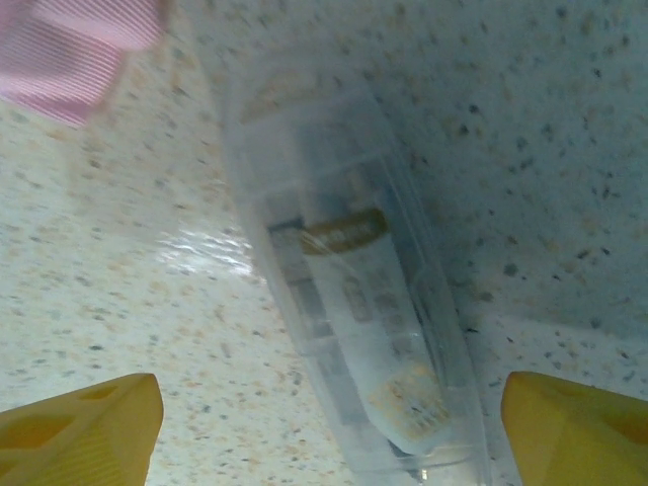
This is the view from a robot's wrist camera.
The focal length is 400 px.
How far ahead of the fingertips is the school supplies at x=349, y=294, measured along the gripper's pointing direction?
1.6cm

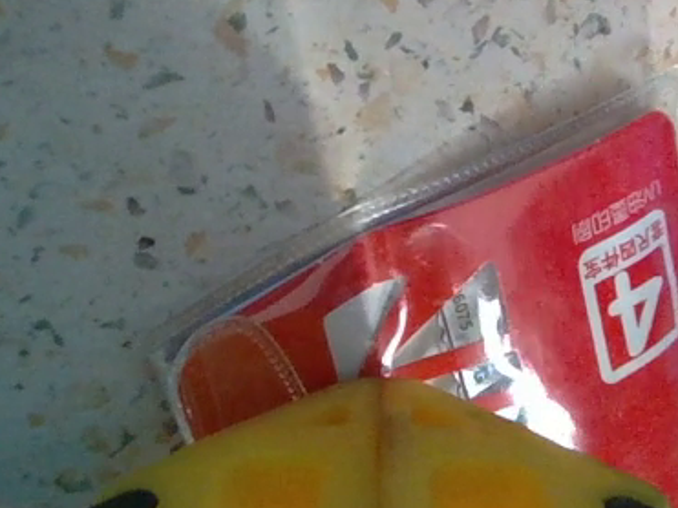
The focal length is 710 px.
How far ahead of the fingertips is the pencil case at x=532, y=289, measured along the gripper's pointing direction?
1.2cm

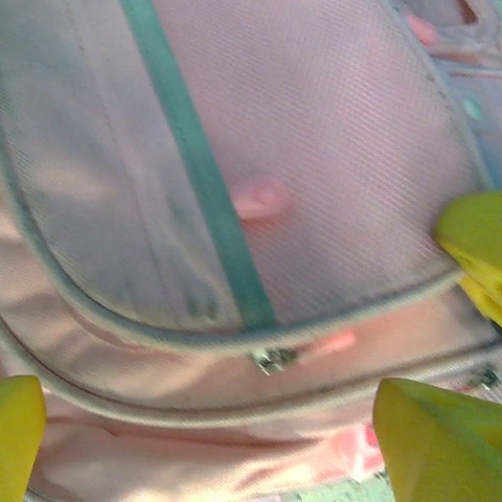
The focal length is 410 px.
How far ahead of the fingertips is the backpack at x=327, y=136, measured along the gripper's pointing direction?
7.1cm

